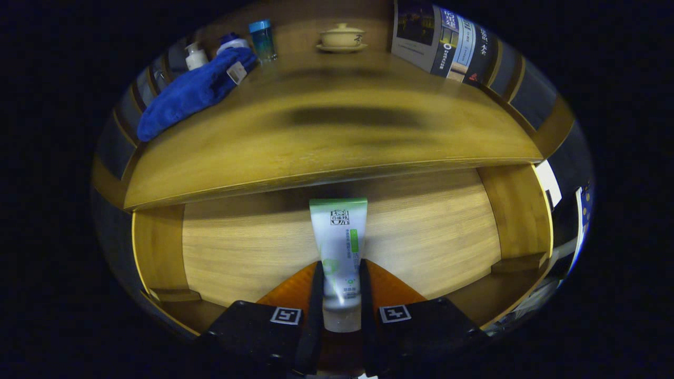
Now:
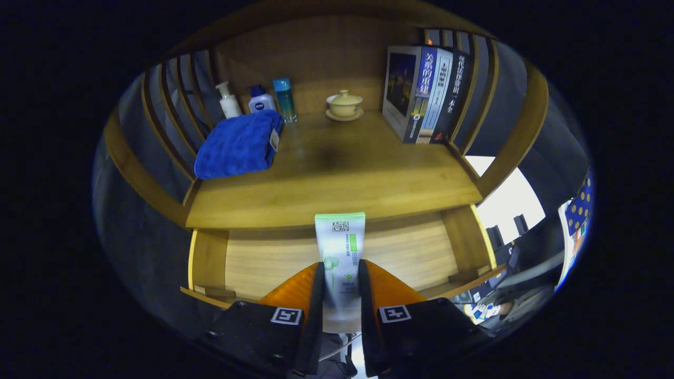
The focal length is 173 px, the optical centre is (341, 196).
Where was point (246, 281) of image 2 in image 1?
[209, 280]
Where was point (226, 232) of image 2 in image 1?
[178, 210]
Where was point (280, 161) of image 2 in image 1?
[245, 101]
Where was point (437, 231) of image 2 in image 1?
[479, 200]
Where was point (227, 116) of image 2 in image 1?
[191, 68]
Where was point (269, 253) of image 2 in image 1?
[230, 241]
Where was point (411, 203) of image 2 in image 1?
[470, 151]
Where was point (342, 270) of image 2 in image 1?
moved
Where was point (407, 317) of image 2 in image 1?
on the gripper
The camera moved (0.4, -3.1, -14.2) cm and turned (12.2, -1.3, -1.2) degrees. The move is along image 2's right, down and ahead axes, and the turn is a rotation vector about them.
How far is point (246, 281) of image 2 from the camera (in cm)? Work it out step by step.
Same point in image 1: (209, 280)
Lens distortion: too large to triangulate
Depth by eye ≈ 26.8 cm
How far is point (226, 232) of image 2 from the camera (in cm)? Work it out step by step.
Same point in image 1: (178, 210)
Lens distortion: too large to triangulate
Depth by eye ≈ 32.7 cm
